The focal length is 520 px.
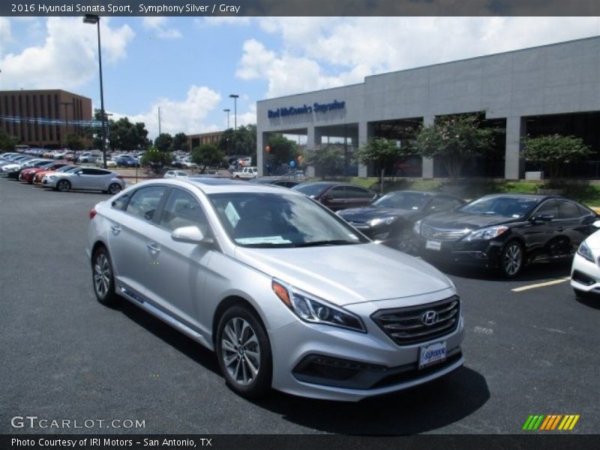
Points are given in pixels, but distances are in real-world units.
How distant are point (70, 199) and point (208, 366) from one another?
2104 centimetres

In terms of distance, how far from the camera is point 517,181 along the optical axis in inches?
1118

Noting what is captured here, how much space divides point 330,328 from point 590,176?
2798 centimetres

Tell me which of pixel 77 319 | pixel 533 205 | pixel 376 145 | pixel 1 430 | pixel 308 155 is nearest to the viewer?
pixel 1 430

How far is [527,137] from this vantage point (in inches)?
1086

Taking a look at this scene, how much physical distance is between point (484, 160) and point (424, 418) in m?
30.8

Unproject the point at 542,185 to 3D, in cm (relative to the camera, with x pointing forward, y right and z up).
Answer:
(2619, 1227, 199)

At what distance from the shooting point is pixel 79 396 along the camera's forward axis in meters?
3.79

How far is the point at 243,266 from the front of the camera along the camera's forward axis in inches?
155

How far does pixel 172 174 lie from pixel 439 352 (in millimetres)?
32739

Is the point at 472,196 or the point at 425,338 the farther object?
the point at 472,196

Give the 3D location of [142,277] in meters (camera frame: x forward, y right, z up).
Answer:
(5.14, -1.57, -0.53)

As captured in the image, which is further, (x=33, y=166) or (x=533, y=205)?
(x=33, y=166)

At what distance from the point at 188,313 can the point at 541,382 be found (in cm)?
301

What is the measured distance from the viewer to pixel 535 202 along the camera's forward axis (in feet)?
30.5

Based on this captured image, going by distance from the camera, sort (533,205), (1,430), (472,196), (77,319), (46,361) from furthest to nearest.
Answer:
(472,196), (533,205), (77,319), (46,361), (1,430)

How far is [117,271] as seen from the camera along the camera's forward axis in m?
5.66

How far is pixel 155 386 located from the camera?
398cm

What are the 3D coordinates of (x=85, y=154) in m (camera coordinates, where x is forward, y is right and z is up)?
(76.62, -31.79, 10.37)

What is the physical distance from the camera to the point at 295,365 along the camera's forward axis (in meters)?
3.43

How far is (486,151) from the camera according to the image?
28984 millimetres

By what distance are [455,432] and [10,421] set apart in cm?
294

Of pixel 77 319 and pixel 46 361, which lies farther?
pixel 77 319
